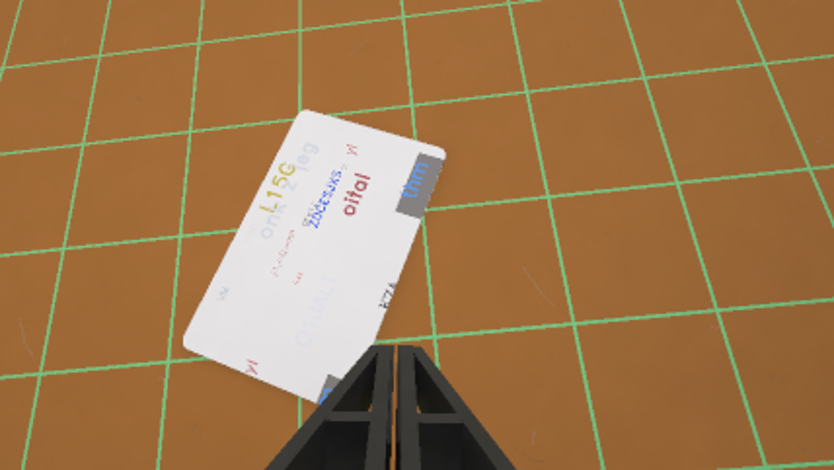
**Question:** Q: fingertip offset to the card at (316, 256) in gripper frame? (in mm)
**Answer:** left 25 millimetres, then up 7 millimetres, then forward 55 millimetres

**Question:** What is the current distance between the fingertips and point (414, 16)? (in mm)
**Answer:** about 135 millimetres

